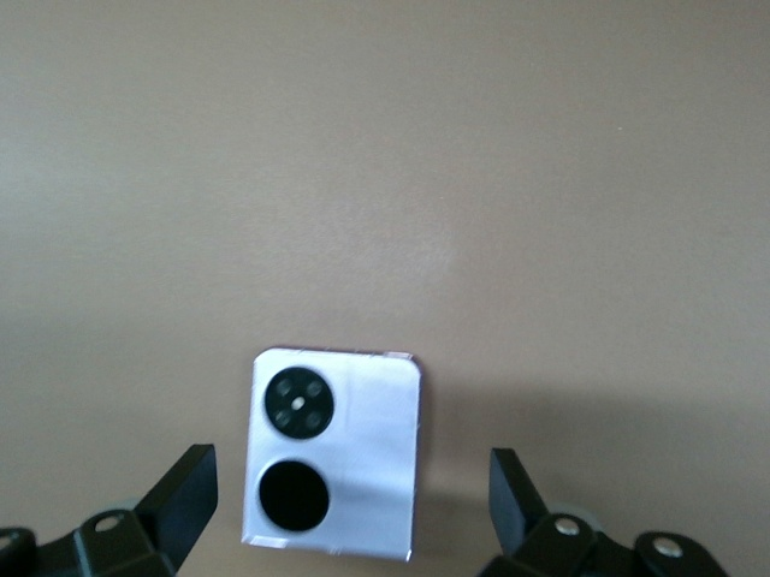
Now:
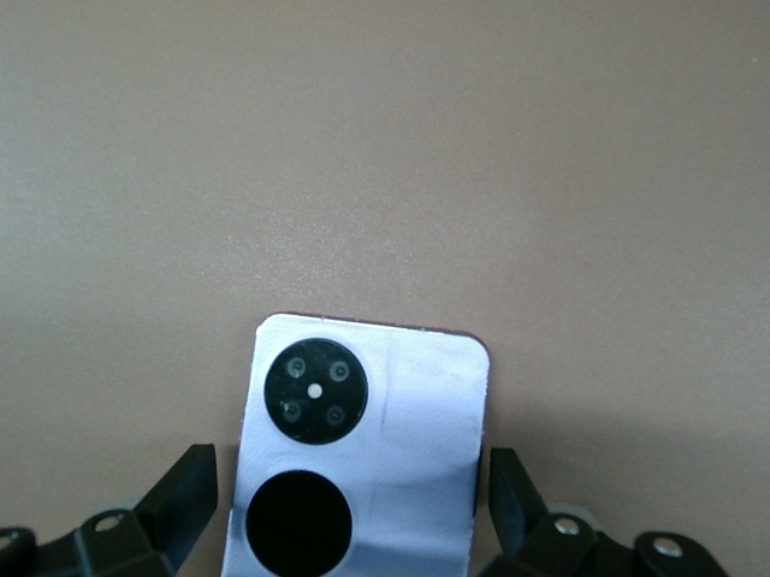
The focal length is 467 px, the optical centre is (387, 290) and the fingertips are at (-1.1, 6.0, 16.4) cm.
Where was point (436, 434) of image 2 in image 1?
[384, 430]
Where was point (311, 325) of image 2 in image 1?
[293, 356]
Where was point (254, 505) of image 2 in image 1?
[262, 483]
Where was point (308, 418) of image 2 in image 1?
[295, 422]
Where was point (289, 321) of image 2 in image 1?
[277, 354]
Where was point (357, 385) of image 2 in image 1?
[327, 397]
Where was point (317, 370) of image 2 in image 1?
[299, 388]
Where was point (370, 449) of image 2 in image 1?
[339, 442]
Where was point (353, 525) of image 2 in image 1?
[329, 496]
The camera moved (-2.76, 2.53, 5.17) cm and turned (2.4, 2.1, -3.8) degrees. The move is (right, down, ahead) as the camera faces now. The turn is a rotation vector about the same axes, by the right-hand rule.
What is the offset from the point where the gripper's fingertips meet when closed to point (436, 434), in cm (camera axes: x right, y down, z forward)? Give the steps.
Match in image 1: (384, 430)
Lens distortion: small
Without the rotation = (384, 430) rotated by (-2.4, -2.1, 3.8) degrees = (357, 451)
Parallax in x = 357 - 436 = -79 px
Pixels from centre = 357 - 387 = -30 px
Depth = (focal length * move right - pixels from centre * move ahead) / parallax = (467 * (-2.76) - (-30) * 5.17) / (-79) = (-1288.92 - (-155.1)) / (-79) = -1133.82 / (-79) = 14.4 cm
Right of the camera = (x - centre x) * depth / focal length = (436 - 387) * 14.4 / 467 = 1.5 cm
Down from the camera = (y - centre y) * depth / focal length = (434 - 290) * 14.4 / 467 = 4.4 cm
From the fingertips = (right, down, depth) - fingertips = (1.5, 4.4, 14.4) - (-1.1, 6.0, 16.4) = (2.6, -1.6, -2.0) cm
If I closed now, would that point be between the fingertips? maybe
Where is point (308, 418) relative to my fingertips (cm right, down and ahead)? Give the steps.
Match in image 1: (295, 422)
Lens distortion: small
Without the rotation = (295, 422) rotated by (-2.4, -2.1, 3.8) degrees = (266, 437)
Parallax in x = 266 - 308 = -42 px
Pixels from centre = 266 - 387 = -121 px
Depth = (focal length * move right - pixels from centre * move ahead) / parallax = (467 * (-2.76) - (-121) * 5.17) / (-42) = (-1288.92 - (-625.57)) / (-42) = -663.35 / (-42) = 15.8 cm
Right of the camera = (x - centre x) * depth / focal length = (308 - 387) * 15.8 / 467 = -2.7 cm
Down from the camera = (y - centre y) * depth / focal length = (418 - 290) * 15.8 / 467 = 4.3 cm
From the fingertips = (right, down, depth) - fingertips = (-2.7, 4.3, 15.8) - (-1.1, 6.0, 16.4) = (-1.6, -1.7, -0.6) cm
If I closed now, would that point be between the fingertips? maybe
